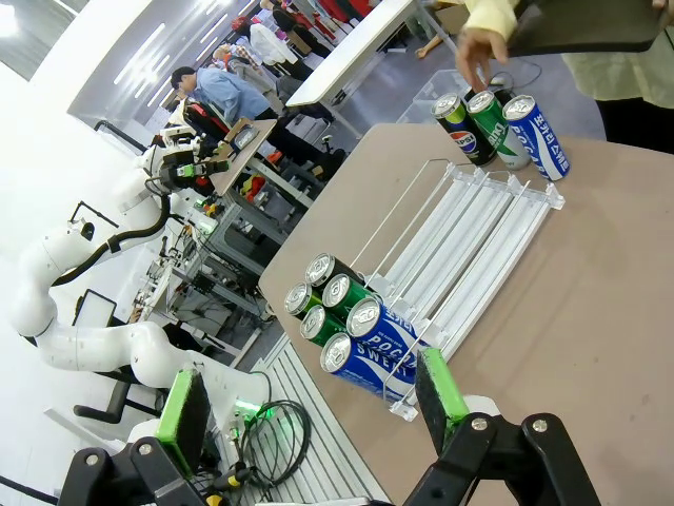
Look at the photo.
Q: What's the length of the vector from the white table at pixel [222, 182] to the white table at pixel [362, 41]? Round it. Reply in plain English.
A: Looks like 49 inches.
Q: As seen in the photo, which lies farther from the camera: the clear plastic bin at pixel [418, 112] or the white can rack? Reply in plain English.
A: The clear plastic bin, by depth.
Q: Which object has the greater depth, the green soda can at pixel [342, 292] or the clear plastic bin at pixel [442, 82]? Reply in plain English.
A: The clear plastic bin lies farther out.
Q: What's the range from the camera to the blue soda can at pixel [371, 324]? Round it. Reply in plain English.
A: 17 inches, roughly.
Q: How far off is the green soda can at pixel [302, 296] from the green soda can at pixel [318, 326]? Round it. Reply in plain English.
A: About 3 inches, straight-line.
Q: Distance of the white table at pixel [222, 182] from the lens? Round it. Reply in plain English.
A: Depth: 95 inches.
